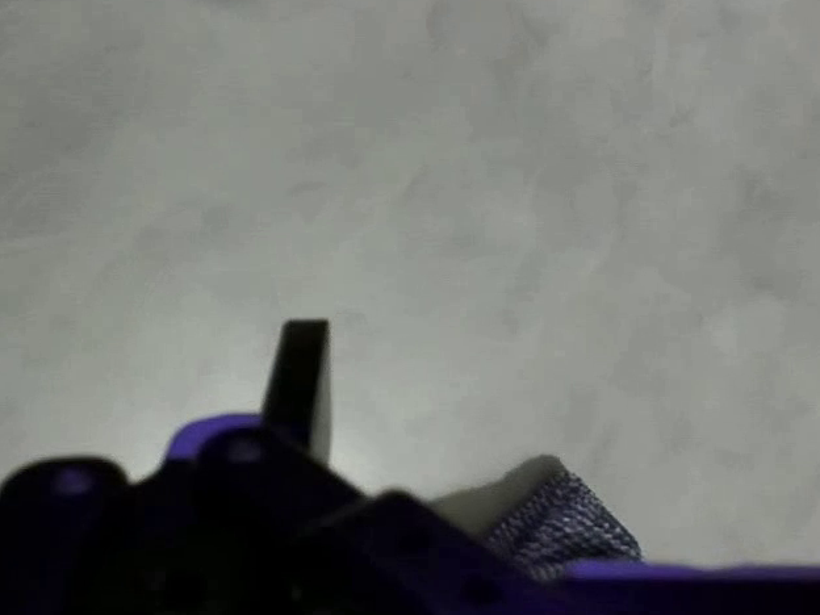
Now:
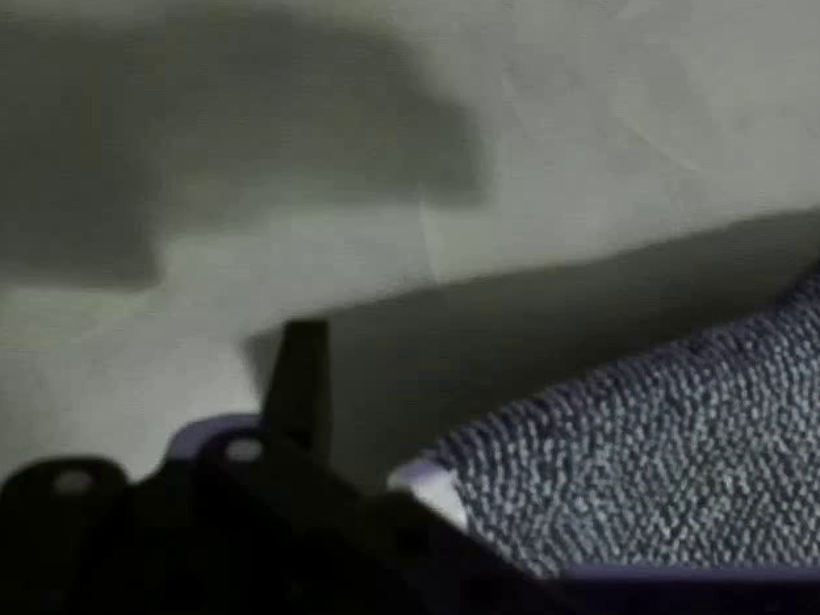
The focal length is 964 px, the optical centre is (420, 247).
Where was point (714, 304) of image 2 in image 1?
hidden
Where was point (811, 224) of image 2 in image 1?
[482, 487]
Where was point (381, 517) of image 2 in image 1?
on the gripper
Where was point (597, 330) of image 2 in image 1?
hidden
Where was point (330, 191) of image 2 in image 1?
hidden
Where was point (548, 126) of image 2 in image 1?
hidden
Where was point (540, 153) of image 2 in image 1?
hidden
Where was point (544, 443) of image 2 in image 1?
out of view
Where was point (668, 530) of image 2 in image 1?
out of view
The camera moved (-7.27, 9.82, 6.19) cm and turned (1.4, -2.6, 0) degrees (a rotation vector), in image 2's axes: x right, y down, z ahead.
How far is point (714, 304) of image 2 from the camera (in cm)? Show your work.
In image 1: hidden, so can't triangulate
Estimated depth ~ 25.8 cm
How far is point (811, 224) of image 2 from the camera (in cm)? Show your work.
In image 1: (482, 487)
Lens distortion: small
Corrected for the turn = (482, 487) rotated by (-1.4, 2.6, 0) degrees = (527, 513)
Disparity in y = 513 - 224 = 289 px
Pixels from centre = 513 - 247 = 266 px
Depth = (focal length * move down - pixels from centre * move ahead) / disparity = (964 * 9.82 - 266 * 6.19) / 289 = (9466.48 - 1646.54) / 289 = 7819.94 / 289 = 27.1 cm
